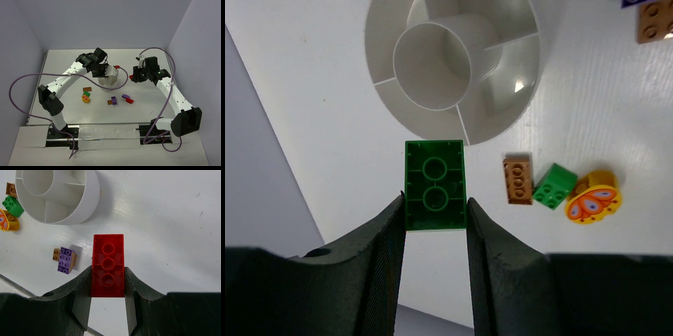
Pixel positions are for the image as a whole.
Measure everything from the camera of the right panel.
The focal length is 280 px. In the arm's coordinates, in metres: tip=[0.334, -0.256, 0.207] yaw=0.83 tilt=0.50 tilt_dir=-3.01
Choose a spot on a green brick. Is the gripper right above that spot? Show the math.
Green brick: pixel (434, 183)
Going straight down, the gripper lands at: (436, 202)
Gap right in the picture ≈ -0.002 m
Gap up in the picture ≈ 0.011 m
Picture right, in the arm's axes = (cos(yaw), sin(yaw)) = (cos(0.83), sin(0.83)) = (0.675, 0.738)
Picture up, in the arm's axes = (-sin(yaw), cos(yaw)) = (-0.738, 0.675)
Move = gap right × picture right + gap up × picture up = -0.002 × (0.675, 0.738) + 0.011 × (-0.738, 0.675) = (-0.009, 0.006) m
New position = tip + move = (0.334, -0.256) + (-0.009, 0.006) = (0.325, -0.250) m
Length of the move = √((-0.009)² + 0.006²) = 0.011 m
Lined up (within 0.02 m)? 0.011 < 0.02, so yes
